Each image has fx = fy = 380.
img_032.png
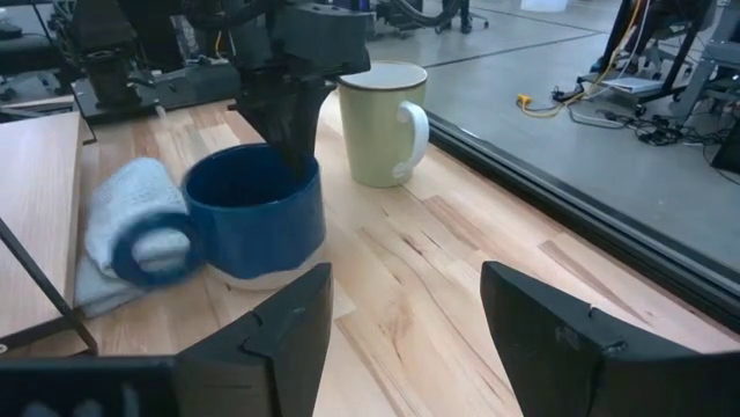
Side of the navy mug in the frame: left.
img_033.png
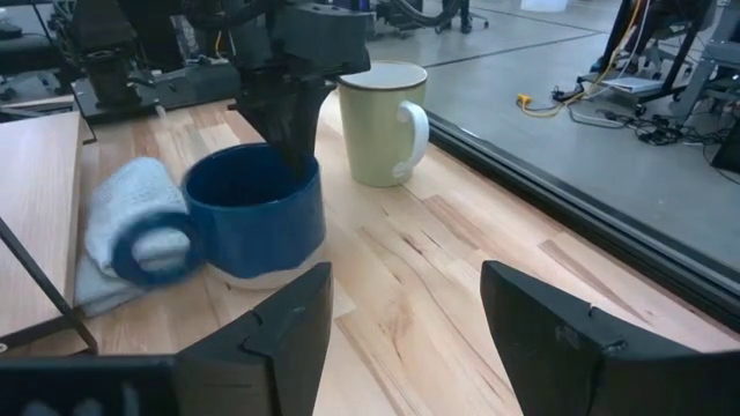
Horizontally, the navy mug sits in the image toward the left.
